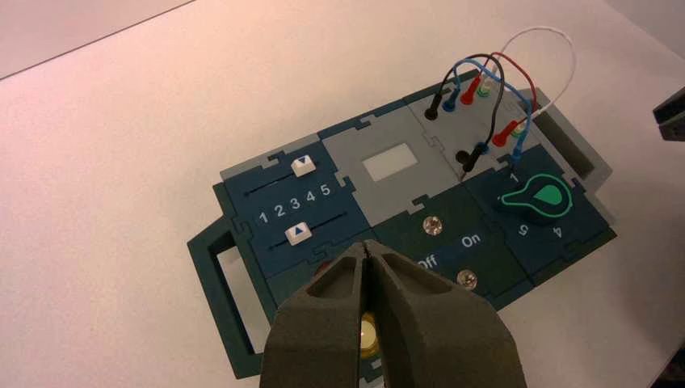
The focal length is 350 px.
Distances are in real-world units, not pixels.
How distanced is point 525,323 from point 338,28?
1.511 feet

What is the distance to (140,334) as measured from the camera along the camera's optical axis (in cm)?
34.5

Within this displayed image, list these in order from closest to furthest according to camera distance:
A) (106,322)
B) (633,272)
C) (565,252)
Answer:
(565,252)
(106,322)
(633,272)

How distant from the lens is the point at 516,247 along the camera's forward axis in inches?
12.08

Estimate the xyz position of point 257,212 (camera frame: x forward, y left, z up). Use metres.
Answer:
(0.309, 0.074, -0.015)

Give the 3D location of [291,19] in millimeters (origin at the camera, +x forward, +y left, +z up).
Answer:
(526, 75, 265)

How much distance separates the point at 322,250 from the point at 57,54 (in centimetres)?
48.0

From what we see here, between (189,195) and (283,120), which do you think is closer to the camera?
(189,195)

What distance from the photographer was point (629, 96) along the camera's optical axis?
493 millimetres

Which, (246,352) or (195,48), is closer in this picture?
(246,352)

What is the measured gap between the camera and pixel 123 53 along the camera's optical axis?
1.595 feet

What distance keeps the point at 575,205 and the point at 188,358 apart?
0.397 m

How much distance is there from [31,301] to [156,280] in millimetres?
123

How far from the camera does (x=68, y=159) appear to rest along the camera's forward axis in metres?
0.418

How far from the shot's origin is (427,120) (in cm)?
35.7

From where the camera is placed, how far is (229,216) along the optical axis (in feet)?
1.004

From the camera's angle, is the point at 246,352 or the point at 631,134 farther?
the point at 631,134

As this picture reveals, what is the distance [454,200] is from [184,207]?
0.294 m

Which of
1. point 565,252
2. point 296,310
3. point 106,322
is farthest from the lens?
point 106,322

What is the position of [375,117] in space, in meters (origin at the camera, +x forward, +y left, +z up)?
(0.356, -0.035, 0.079)

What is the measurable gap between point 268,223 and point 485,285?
192 mm

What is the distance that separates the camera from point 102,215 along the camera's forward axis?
1.285 feet

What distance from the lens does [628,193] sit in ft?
1.415
